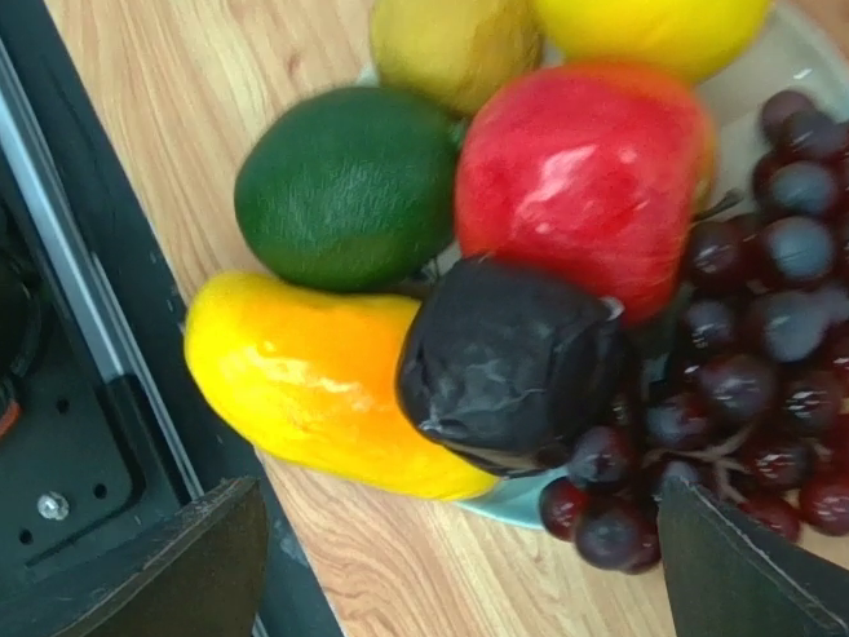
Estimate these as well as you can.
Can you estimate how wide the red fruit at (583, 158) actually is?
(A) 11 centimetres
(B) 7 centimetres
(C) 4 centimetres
(B)
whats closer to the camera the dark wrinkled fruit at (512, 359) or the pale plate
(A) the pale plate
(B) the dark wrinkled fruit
(B)
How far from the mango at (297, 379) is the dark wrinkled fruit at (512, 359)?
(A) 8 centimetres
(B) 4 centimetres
(A)
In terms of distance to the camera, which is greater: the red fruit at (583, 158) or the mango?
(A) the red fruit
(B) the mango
(B)
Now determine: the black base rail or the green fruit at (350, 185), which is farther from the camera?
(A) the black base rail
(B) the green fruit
(A)
